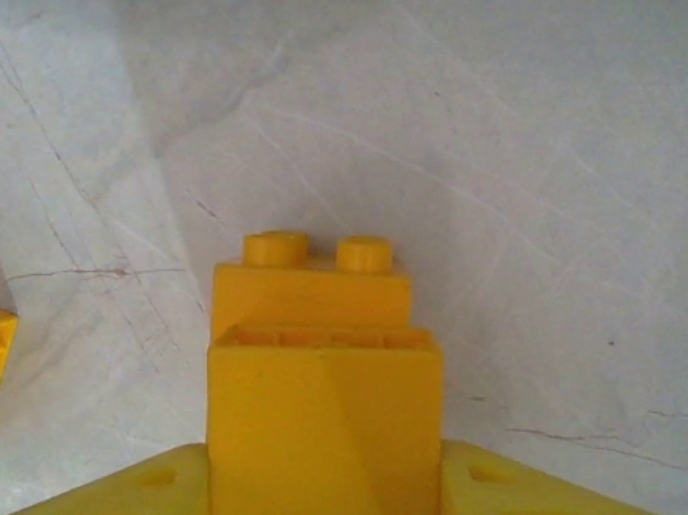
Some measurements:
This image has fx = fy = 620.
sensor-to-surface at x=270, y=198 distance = 13 cm
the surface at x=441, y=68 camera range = 12 cm
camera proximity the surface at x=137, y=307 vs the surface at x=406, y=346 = The surface at x=406, y=346
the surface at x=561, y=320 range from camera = 13 cm
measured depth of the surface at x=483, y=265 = 13 cm
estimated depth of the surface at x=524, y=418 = 13 cm
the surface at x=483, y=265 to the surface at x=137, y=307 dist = 7 cm
